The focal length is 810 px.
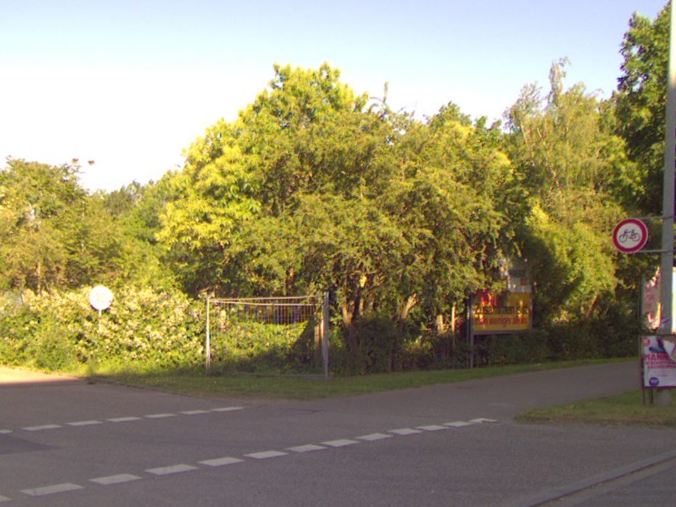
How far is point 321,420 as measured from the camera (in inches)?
443

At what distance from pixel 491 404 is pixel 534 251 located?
15.7 meters

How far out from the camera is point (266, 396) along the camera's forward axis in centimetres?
1412

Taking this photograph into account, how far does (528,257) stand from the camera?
2926 centimetres

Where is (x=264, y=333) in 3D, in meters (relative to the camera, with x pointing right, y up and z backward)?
(-1.99, -2.08, -21.90)

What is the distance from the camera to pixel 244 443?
9084 mm

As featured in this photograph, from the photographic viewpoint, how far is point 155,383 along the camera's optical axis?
617 inches

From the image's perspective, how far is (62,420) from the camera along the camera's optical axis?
10315 millimetres

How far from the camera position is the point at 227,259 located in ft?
84.7

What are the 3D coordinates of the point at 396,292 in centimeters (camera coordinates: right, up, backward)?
(166, -114, -2460)

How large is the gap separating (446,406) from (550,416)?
1.53 metres

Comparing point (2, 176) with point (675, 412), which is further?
point (2, 176)

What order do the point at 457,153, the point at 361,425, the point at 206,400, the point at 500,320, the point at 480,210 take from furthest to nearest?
the point at 500,320 > the point at 457,153 > the point at 480,210 > the point at 206,400 > the point at 361,425

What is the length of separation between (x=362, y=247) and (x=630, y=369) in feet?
24.1

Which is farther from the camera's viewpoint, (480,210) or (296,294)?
(296,294)

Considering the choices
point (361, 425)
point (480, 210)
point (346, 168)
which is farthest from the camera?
point (346, 168)

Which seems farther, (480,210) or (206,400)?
(480,210)

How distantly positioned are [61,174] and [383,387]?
19279mm

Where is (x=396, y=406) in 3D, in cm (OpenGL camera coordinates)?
(90, -236, -1320)

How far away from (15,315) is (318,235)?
862cm

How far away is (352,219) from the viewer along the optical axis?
20.4 meters

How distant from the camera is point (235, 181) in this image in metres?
23.9

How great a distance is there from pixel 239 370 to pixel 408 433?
919cm
